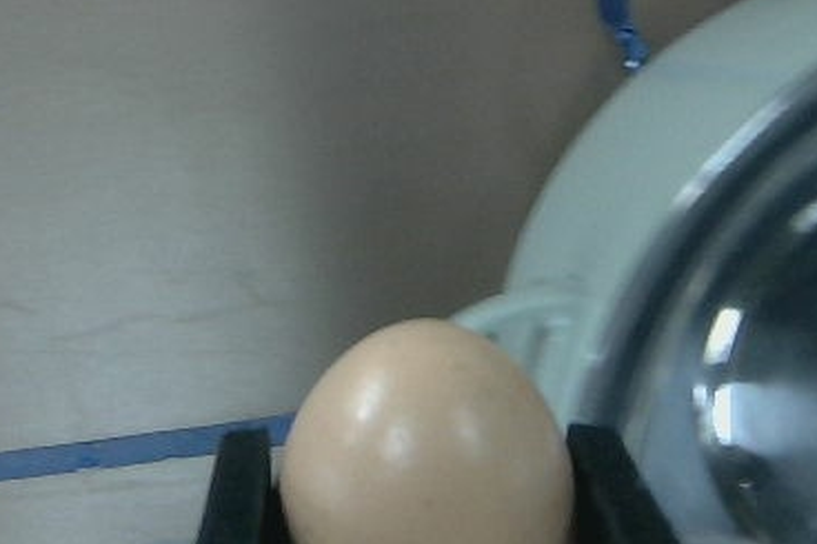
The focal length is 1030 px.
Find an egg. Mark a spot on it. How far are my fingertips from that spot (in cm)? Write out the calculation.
Where the fingertips would meet: at (416, 494), depth: about 16.0 cm
Egg: at (427, 469), depth: about 13.5 cm
Forward = object depth - fingertip depth = 13.5 - 16.0 = -2.5 cm
Right of the fingertips: about 0.0 cm
Down from the fingertips: about -1.2 cm
Straight-line distance = sqrt(forward^2 + right^2 + down^2) = sqrt((-2.5)^2 + 0.0^2 + (-1.2)^2) = 2.8 cm
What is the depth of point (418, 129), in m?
0.328
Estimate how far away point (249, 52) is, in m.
0.330
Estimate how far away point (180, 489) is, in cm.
34.1
